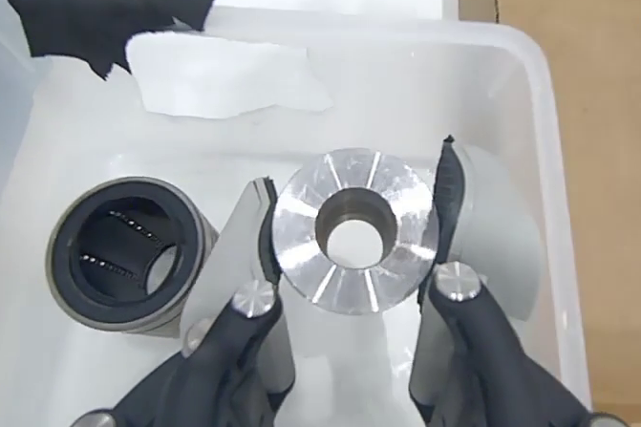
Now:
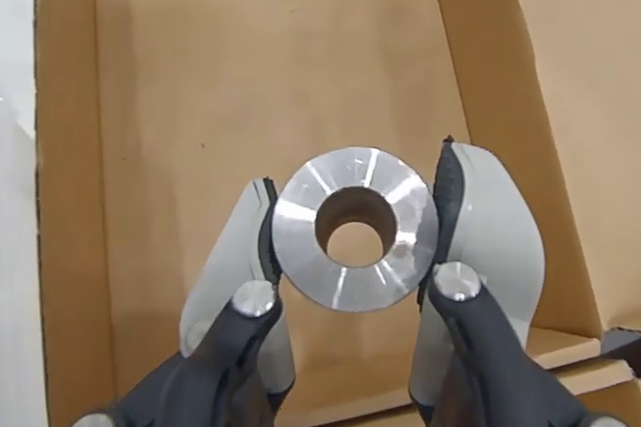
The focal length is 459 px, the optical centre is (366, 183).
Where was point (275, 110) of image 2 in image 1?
[620, 142]
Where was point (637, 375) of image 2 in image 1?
out of view
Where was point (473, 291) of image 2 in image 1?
on the gripper
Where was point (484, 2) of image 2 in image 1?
out of view
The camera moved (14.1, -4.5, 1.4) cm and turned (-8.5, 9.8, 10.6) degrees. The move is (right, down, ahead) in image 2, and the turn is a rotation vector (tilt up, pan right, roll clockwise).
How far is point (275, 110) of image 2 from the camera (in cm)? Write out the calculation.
In image 1: (620, 142)
Lens distortion: too large to triangulate
Depth by eye ≈ 25.5 cm
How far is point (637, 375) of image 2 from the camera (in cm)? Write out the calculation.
In image 1: out of view, so can't triangulate
Depth by eye ≈ 19.0 cm
